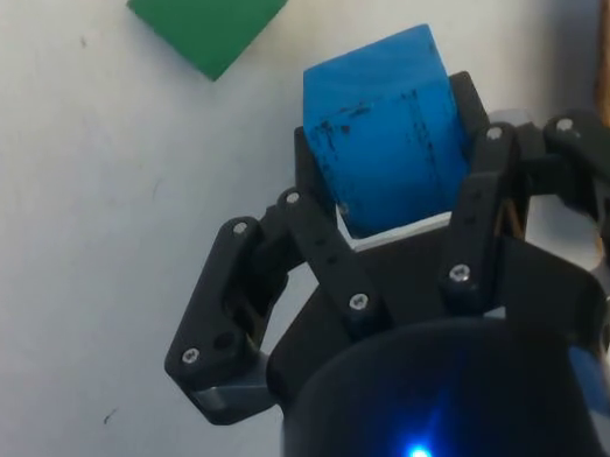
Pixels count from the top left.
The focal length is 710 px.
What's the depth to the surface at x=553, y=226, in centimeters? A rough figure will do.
42 cm
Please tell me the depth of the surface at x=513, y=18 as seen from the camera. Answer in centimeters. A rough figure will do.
36 cm
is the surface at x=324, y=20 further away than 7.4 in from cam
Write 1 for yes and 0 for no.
1
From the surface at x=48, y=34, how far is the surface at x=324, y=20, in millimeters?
138 mm
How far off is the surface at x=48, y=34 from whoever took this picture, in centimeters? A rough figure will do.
36 cm
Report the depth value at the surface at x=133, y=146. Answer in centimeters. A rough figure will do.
39 cm
